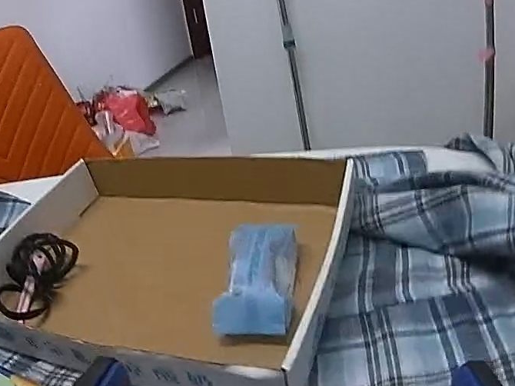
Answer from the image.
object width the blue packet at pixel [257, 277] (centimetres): 3.8
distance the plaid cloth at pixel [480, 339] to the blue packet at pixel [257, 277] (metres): 0.127
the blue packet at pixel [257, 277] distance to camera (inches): 10.0
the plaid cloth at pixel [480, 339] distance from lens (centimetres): 23.7
